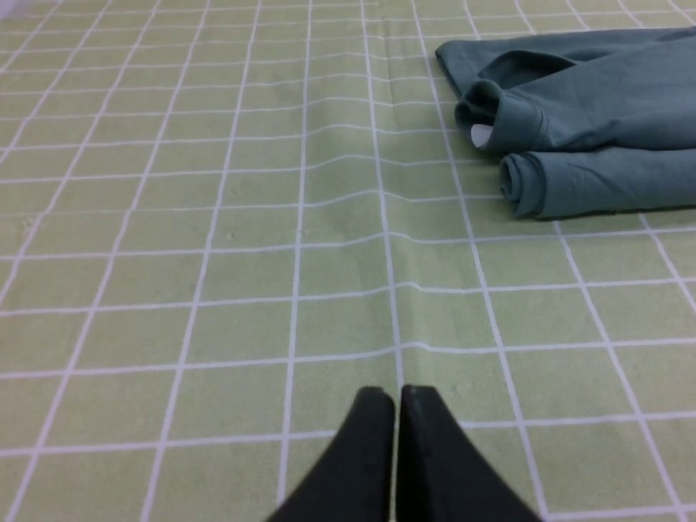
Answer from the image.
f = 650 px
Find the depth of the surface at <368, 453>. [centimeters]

Somewhere near 8.9 centimeters.

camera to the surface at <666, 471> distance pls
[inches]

Approximately 9.6 inches.

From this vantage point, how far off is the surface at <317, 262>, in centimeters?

Roughly 34.8 centimeters.

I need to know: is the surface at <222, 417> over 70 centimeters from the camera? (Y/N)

N

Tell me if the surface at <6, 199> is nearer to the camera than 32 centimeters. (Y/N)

N

